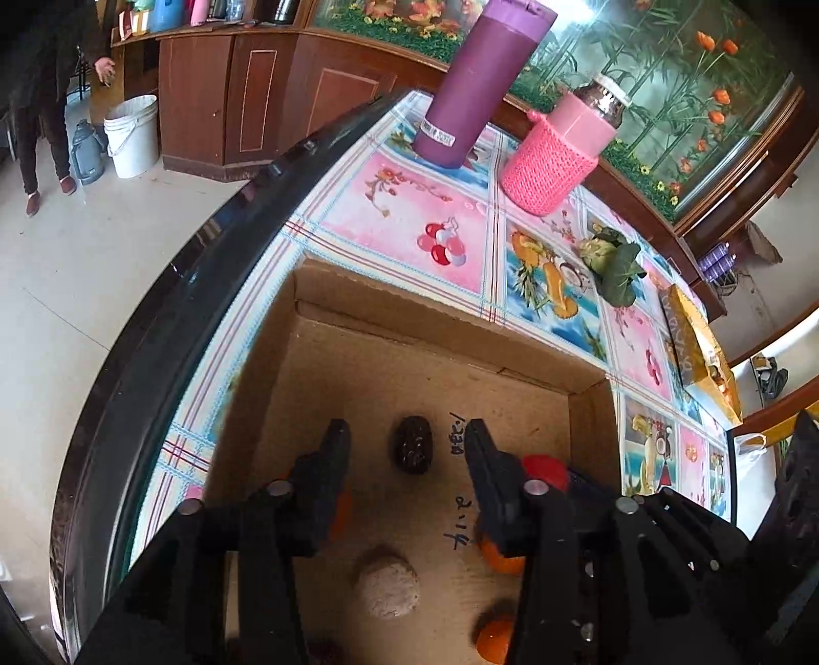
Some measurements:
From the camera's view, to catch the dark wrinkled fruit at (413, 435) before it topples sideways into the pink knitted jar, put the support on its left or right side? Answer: right
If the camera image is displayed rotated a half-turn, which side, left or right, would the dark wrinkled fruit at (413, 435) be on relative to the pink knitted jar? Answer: right
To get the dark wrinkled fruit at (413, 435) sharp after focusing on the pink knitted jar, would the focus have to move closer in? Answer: yes
